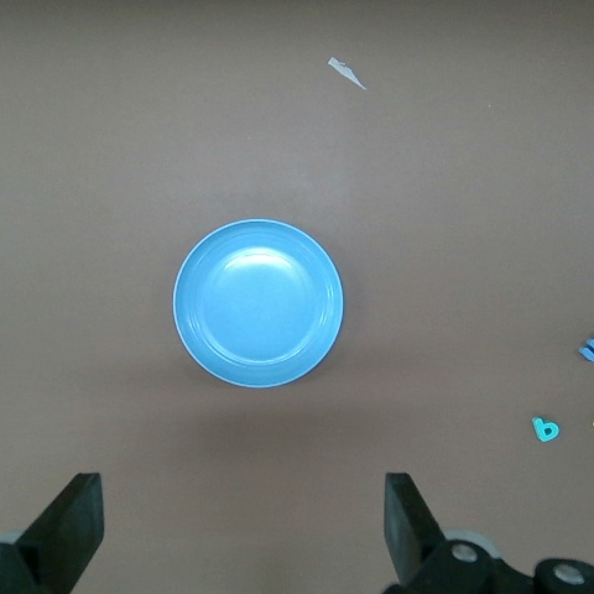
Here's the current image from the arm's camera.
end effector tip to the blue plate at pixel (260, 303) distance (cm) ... 41.5
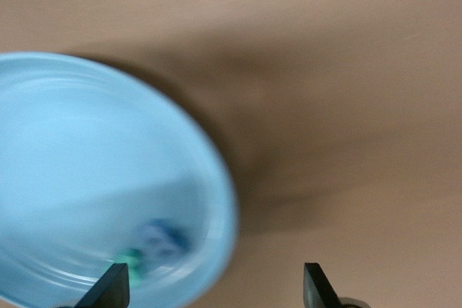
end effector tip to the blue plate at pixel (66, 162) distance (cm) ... 11.6
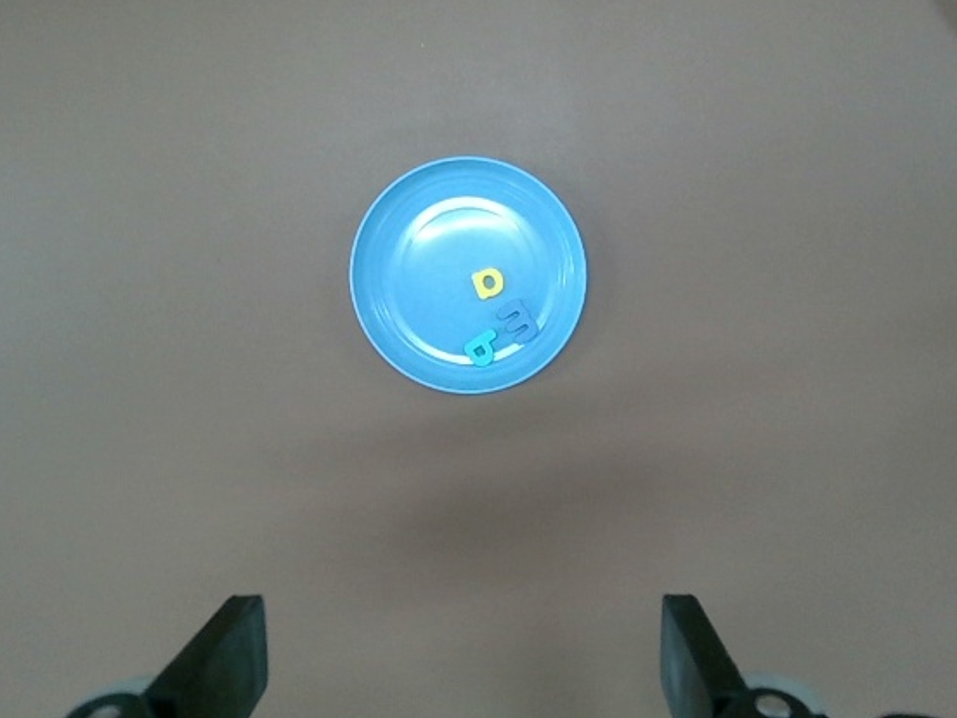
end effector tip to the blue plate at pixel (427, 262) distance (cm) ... 43.8
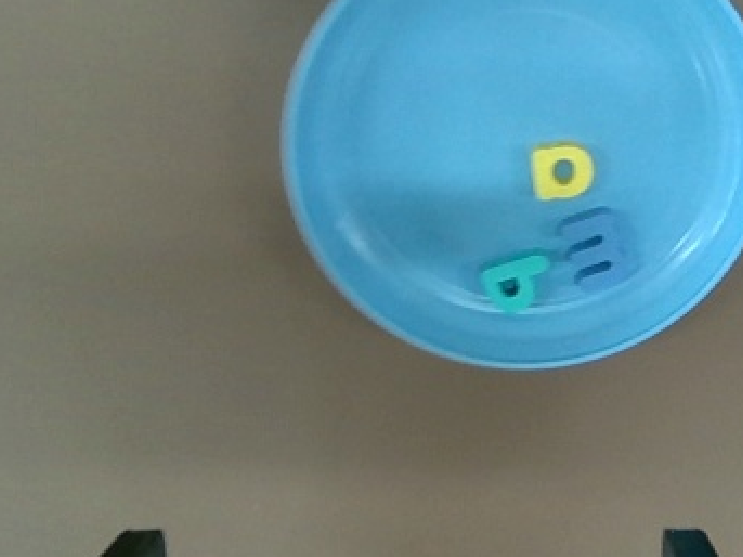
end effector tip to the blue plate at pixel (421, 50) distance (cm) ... 21.5
